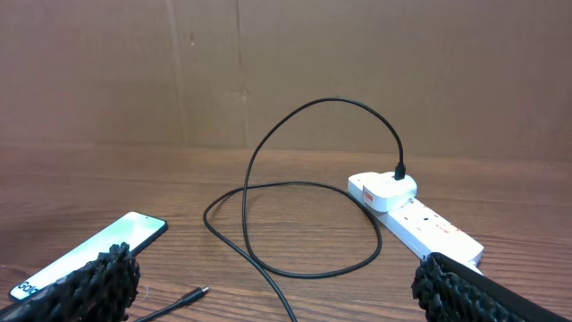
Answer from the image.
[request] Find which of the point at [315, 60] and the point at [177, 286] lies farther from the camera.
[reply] The point at [315, 60].
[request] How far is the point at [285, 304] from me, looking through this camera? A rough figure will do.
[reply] 28 cm.
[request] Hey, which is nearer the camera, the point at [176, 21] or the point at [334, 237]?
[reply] The point at [334, 237].
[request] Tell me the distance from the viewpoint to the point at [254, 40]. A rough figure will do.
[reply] 56 cm.
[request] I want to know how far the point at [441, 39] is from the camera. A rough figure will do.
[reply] 52 cm.
